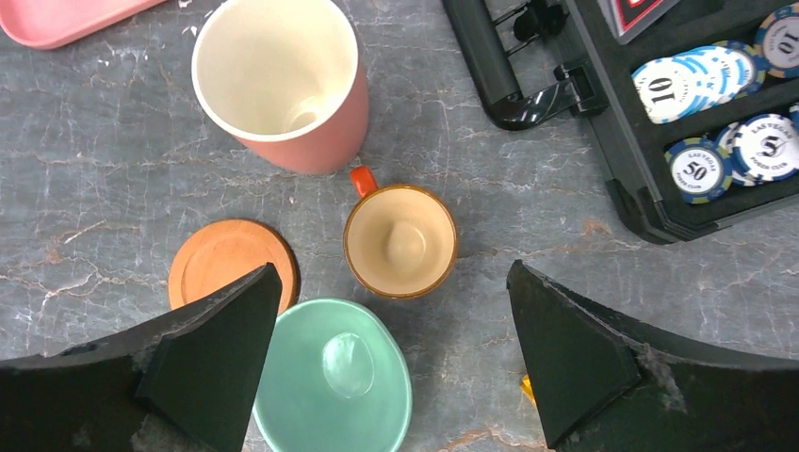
Query: Is it wrong to say the brown cup @ (400, 233) isn't to the right of the pink cup @ (278, 74)?
Result: Yes
Query: From the camera's view, which side of the pink cup @ (278, 74) should you push, left or right, to slide it away from the brown cup @ (400, 233)?
Result: Right
Query: If y counts upward from the bottom of the image, does min(y of the teal cup @ (331, 407), y of the pink cup @ (278, 74)) equal the y of the teal cup @ (331, 407)?
Result: Yes
Query: Reading the photo row by row from the top, which of the teal cup @ (331, 407) or the brown cup @ (400, 233) would you reach first?
Result: The brown cup
Query: If a level laser beam moves upward across the image from its bottom, which of the brown cup @ (400, 233) or the pink cup @ (278, 74) does it cross first?
Result: The brown cup
